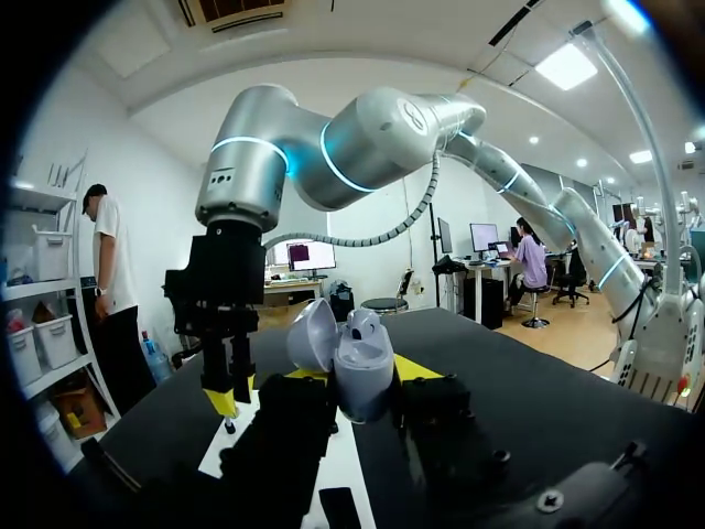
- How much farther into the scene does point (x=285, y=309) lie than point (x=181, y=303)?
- That's about 1.11 m.
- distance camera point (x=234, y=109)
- It's about 0.19 m away.
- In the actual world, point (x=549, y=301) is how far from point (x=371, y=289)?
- Looks like 2.69 m.
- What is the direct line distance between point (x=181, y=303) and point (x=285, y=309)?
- ~1.16 m
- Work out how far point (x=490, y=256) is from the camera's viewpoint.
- The camera is 2.55 m from point (x=490, y=256).
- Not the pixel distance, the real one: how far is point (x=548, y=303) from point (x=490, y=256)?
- 1.27 m or so.
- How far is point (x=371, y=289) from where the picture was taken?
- Around 2.92 m.
